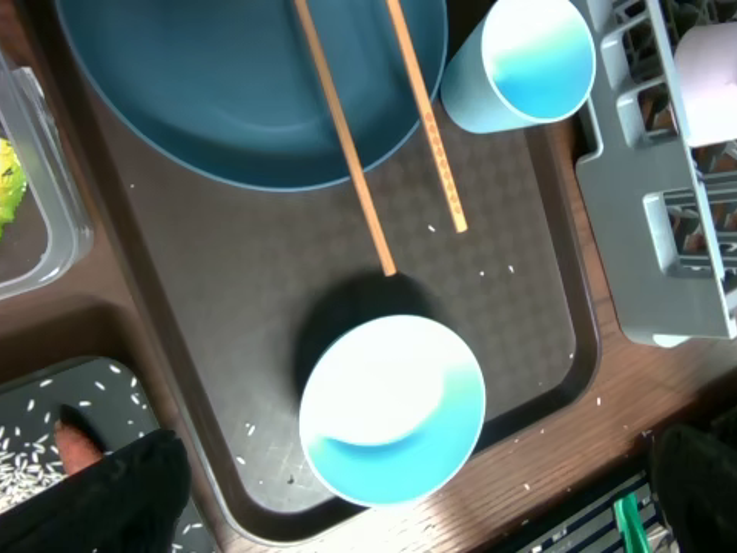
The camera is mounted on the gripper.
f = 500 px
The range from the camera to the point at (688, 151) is 29.2 centimeters.
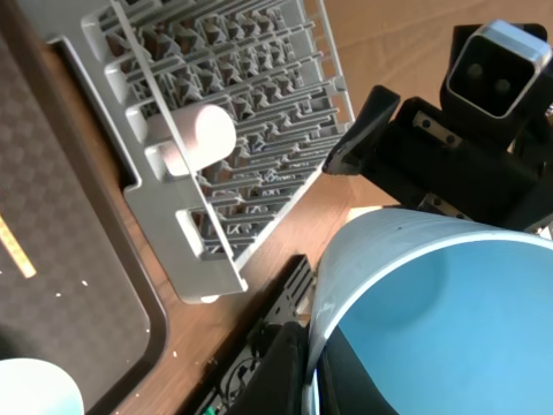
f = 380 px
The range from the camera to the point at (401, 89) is 82.8 centimeters.
